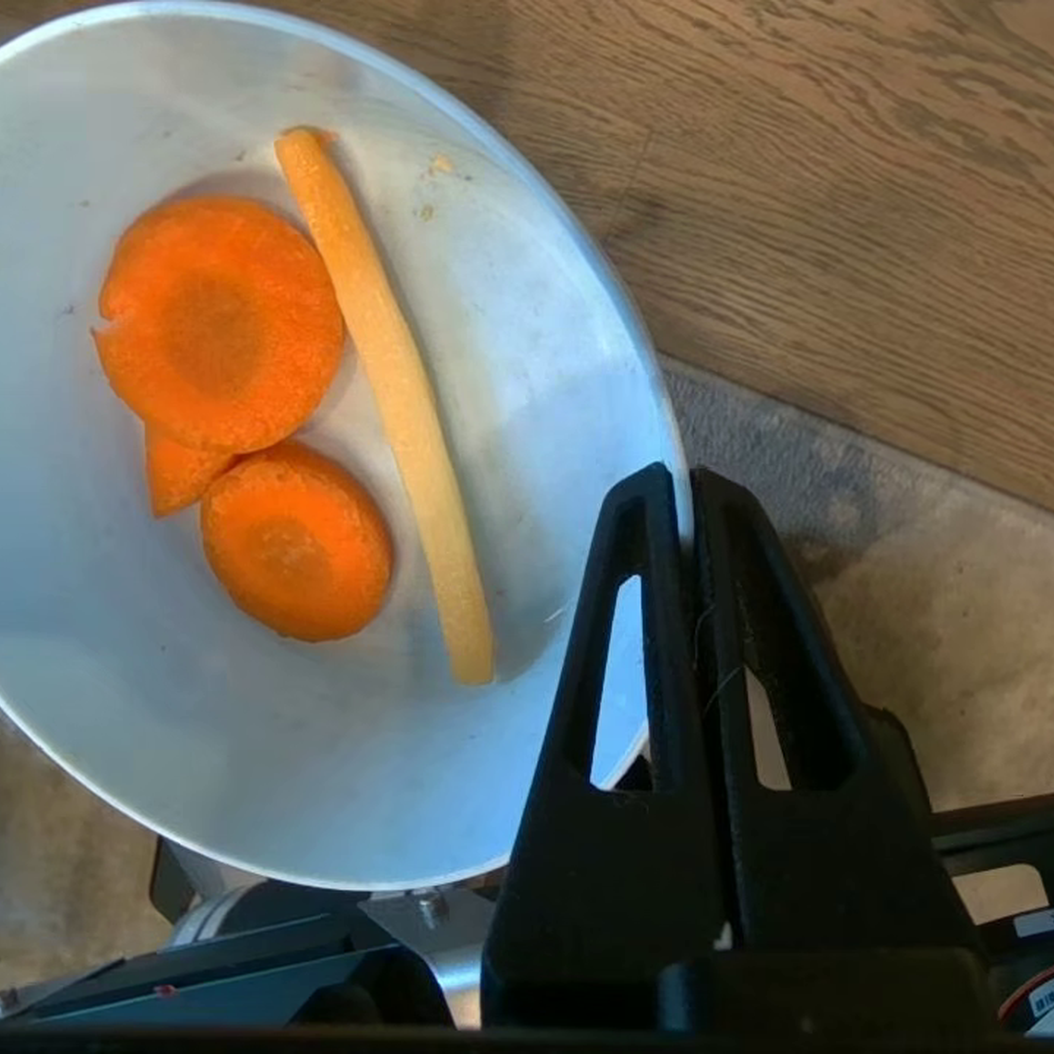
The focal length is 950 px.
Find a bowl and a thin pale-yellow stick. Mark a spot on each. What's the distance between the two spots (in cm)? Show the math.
Bowl: pixel (325, 766), depth ~ 16.0 cm
Thin pale-yellow stick: pixel (344, 243), depth ~ 14.3 cm
Offset in the image plane ~ 8.4 cm
Depth offset = 16.0 - 14.3 = 1.7 cm
Total distance = sqrt(offset in the image plane**2 + depth offset**2) = sqrt(8.4**2 + 1.7**2) = 8.6 cm
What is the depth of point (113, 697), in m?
0.155
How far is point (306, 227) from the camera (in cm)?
15.0
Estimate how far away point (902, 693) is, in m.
0.889
